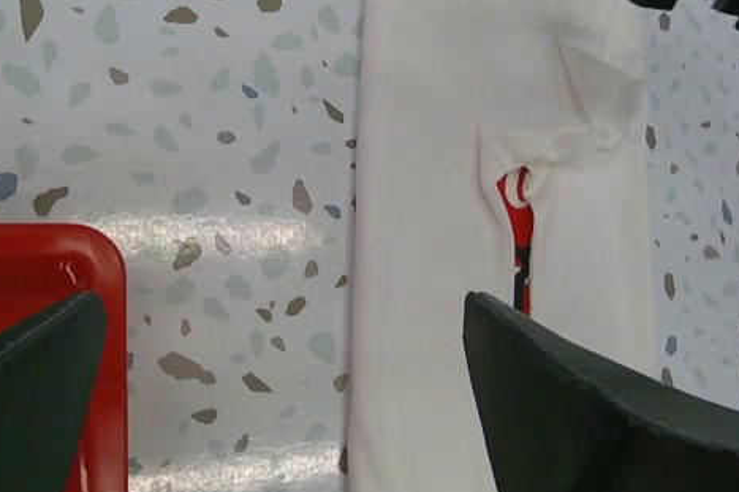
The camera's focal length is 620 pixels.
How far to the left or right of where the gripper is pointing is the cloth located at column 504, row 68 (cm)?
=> 14.5 cm right
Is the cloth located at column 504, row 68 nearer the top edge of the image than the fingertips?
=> yes
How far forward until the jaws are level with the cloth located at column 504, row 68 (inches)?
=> 11.2 in
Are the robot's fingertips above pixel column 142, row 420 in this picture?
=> yes
